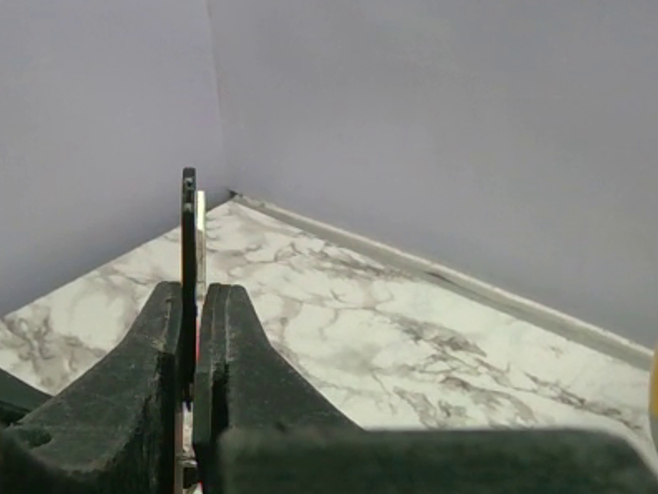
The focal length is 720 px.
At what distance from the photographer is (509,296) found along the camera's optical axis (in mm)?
790

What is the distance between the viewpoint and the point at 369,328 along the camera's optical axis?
756 mm

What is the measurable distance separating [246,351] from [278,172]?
876 mm

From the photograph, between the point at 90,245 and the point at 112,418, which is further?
the point at 90,245

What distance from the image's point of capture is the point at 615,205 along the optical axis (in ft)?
2.228

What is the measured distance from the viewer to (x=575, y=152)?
0.680 m

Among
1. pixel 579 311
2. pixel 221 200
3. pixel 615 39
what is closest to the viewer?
pixel 615 39

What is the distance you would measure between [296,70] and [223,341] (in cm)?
78.8

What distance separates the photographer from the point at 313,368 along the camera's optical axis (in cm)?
70.5

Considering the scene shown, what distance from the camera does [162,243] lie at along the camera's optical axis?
90.6 centimetres

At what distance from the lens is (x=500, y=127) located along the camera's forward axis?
71.7 centimetres

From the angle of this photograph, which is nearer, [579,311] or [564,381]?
[564,381]

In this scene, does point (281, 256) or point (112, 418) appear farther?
point (281, 256)

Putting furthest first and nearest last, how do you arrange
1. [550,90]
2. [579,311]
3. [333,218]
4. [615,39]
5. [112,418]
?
1. [333,218]
2. [579,311]
3. [550,90]
4. [615,39]
5. [112,418]

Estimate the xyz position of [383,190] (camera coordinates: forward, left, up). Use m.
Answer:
(0.858, -0.061, 0.067)

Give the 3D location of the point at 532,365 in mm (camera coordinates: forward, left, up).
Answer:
(708, -187, -109)

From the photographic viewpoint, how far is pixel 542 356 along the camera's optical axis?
2.353 feet

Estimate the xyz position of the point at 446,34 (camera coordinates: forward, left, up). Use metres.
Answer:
(0.712, -0.112, 0.208)

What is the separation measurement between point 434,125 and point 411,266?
0.566 feet

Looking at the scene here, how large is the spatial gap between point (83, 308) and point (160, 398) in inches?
29.44

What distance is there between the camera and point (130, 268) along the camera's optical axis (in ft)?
2.825

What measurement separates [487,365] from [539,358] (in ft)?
0.161

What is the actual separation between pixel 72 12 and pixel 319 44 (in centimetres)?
28.5
